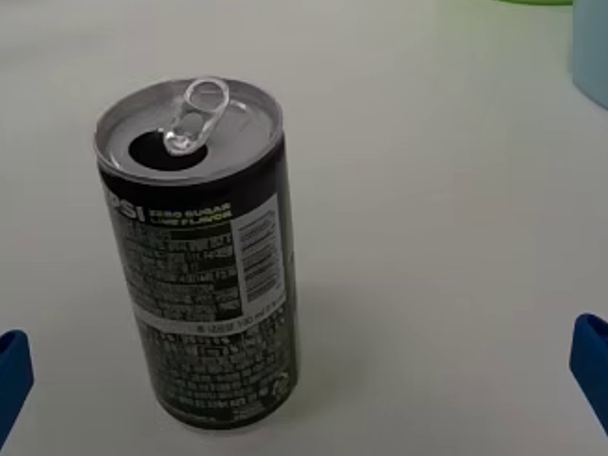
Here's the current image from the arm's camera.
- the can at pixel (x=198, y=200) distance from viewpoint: 18.3 centimeters
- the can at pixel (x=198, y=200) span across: 4.8 centimeters
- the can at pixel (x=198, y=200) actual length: 11.1 centimeters
